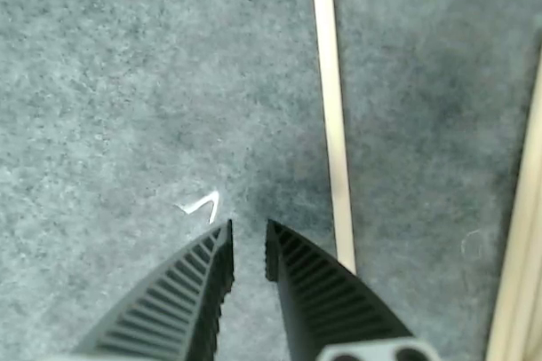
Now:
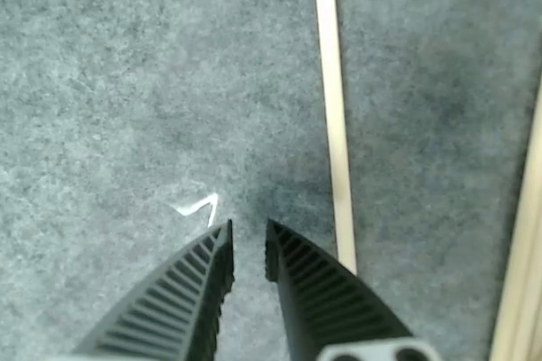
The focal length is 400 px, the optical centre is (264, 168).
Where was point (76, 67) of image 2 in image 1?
[78, 68]
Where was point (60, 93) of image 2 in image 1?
[62, 94]
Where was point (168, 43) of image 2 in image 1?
[168, 44]
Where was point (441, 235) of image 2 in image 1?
[438, 232]
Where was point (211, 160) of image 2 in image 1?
[212, 160]
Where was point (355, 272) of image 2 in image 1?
[354, 270]
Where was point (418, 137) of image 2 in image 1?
[416, 136]
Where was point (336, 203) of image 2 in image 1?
[335, 201]
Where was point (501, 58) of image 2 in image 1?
[497, 58]
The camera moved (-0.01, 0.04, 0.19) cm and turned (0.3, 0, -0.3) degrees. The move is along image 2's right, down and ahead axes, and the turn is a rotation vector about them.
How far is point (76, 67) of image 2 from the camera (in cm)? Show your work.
Same point in image 1: (78, 68)
Lens distortion: small
Corrected for the turn = (78, 68) rotated by (-0.3, 0, 0.3) degrees = (79, 69)
Parallax in x = 79 - 76 = 3 px, too small to triangulate
Estimated depth ≈ 13.1 cm
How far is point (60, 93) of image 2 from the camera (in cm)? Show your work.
Same point in image 1: (62, 94)
Lens distortion: small
Corrected for the turn = (62, 94) rotated by (-0.3, 0, 0.3) degrees = (63, 95)
Parallax in x = 63 - 60 = 3 px, too small to triangulate
Estimated depth ≈ 13.3 cm
